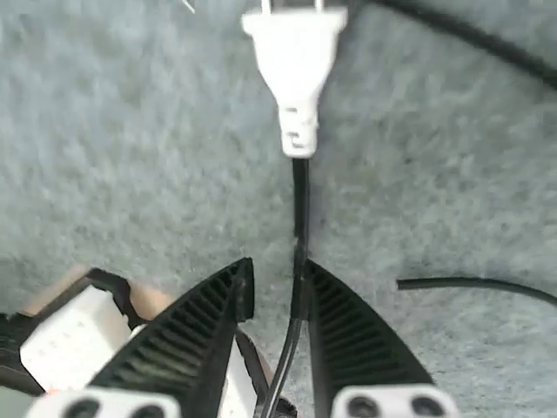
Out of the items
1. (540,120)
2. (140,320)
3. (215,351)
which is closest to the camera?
(215,351)

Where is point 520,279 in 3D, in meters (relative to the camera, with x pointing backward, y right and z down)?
(-0.147, 0.091, 0.028)

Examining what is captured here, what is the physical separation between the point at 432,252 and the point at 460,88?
0.060 m

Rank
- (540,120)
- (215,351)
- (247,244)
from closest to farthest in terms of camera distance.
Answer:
(215,351)
(540,120)
(247,244)

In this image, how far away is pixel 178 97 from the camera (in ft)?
0.424

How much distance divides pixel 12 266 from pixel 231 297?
5.16 inches

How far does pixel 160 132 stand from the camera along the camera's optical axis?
0.450 ft

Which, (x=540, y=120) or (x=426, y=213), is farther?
(x=426, y=213)

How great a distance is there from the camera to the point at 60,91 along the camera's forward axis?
5.26 inches

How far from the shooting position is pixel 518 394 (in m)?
0.180

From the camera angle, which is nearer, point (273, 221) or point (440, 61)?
point (440, 61)

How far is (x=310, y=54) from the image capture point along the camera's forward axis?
0.107 m

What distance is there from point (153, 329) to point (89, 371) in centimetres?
11.5

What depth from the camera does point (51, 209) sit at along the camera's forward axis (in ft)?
0.531

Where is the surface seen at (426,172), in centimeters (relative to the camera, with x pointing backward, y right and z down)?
(-13.0, 5.0, -1.1)

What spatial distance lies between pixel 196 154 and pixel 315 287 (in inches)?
2.48

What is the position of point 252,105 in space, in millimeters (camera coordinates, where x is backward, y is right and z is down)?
(-128, -7, -32)

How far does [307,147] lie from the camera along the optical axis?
0.410 feet

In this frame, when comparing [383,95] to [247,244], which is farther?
[247,244]

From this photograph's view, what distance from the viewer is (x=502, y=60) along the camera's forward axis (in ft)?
0.357

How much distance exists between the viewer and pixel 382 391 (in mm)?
76

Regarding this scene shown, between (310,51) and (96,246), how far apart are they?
0.400 ft

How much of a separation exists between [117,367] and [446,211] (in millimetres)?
111
